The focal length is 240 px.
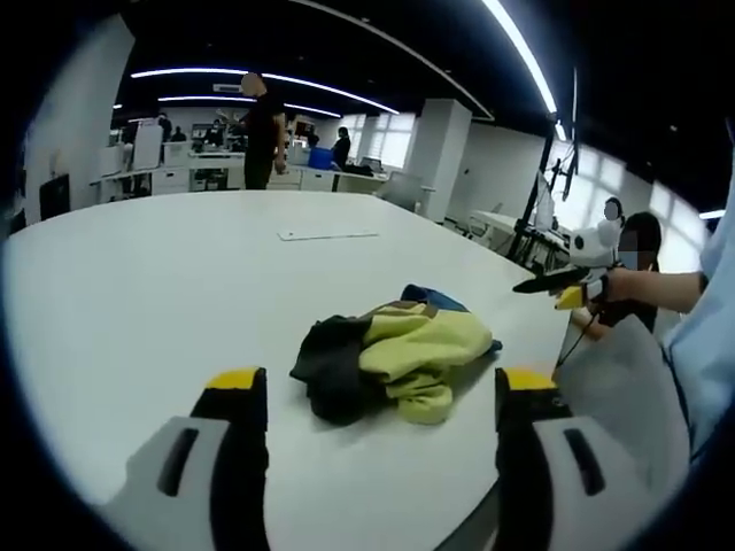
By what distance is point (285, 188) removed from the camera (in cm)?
223.9

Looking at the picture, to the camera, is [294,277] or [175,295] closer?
[175,295]

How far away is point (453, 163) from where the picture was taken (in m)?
4.135

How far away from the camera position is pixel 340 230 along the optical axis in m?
0.663

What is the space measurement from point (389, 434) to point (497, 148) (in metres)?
5.368

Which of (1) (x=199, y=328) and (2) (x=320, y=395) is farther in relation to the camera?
(1) (x=199, y=328)

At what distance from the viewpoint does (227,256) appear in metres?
0.402

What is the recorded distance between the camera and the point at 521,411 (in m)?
0.070

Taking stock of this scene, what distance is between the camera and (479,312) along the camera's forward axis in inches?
16.69

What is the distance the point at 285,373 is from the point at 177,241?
1.389 ft

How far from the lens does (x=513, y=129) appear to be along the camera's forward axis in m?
3.756

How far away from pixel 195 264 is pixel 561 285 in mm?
645

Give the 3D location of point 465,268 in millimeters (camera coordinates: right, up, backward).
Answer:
(236, 9, -622)

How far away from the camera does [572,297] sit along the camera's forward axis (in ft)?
0.897

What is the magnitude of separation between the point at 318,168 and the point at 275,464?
277.6 centimetres

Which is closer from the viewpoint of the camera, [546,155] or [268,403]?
[268,403]

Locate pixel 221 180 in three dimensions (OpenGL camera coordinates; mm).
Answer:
(-2952, 1708, -3642)
